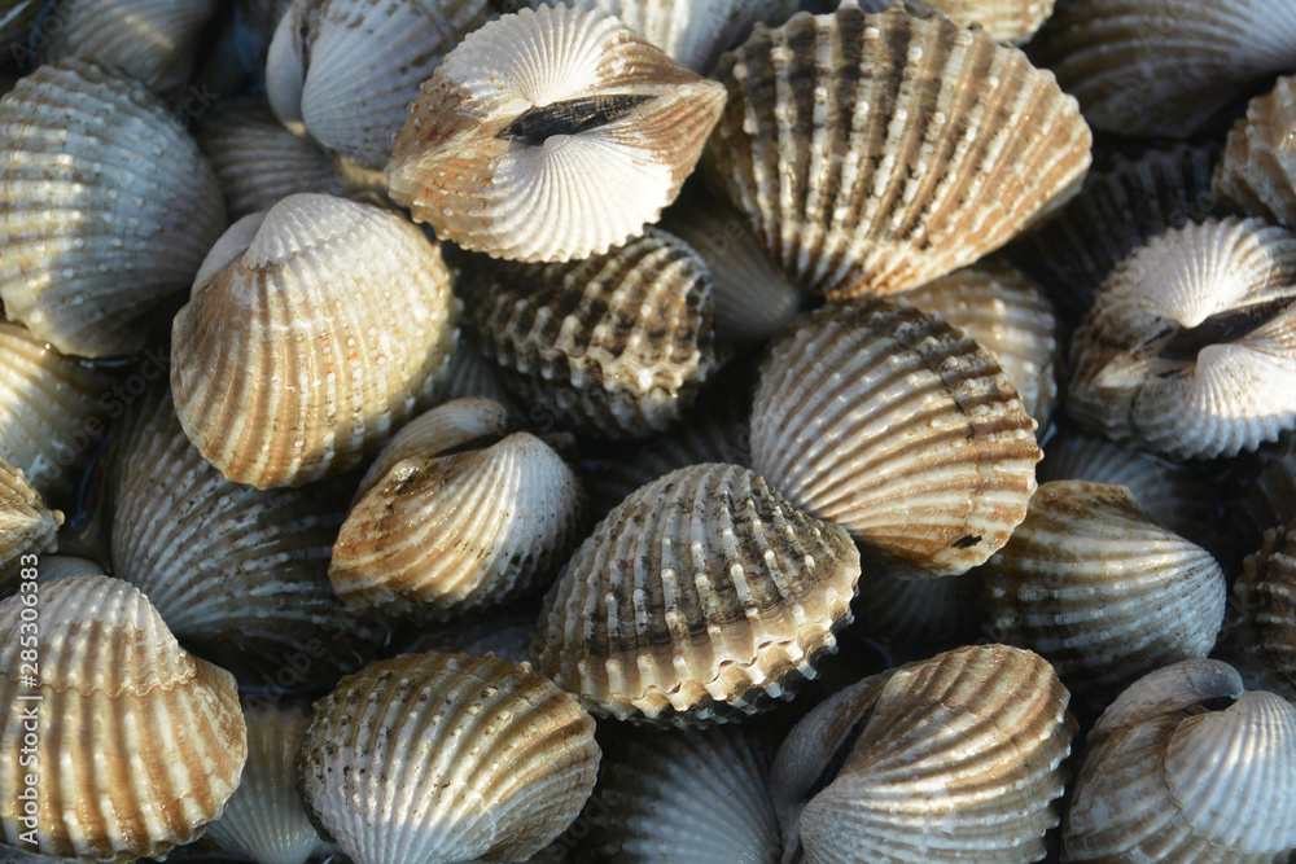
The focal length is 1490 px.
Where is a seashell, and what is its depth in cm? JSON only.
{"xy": [697, 601], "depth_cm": 15.3}
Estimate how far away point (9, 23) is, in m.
0.185
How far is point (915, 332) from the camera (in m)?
0.169
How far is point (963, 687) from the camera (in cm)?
15.5
